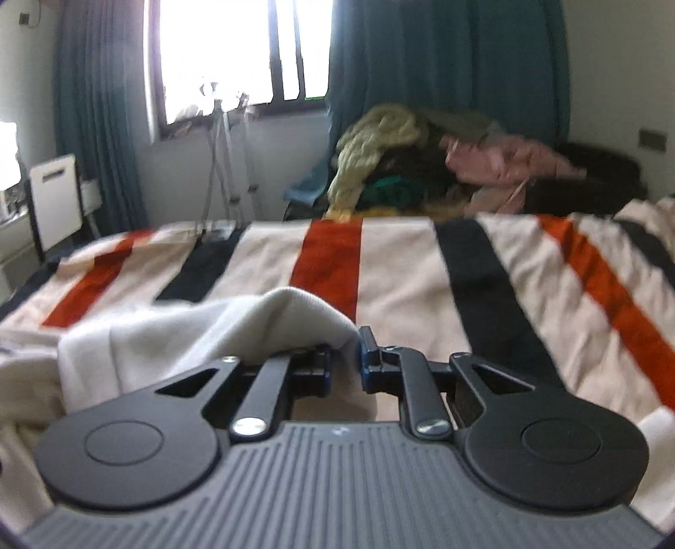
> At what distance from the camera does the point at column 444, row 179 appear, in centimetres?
111 centimetres
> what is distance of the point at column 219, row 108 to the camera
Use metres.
1.15 metres
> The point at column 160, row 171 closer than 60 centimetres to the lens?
Nope
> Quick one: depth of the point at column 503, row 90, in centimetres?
134 centimetres
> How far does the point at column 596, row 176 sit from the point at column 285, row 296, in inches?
67 inches
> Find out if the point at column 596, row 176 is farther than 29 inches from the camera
Yep
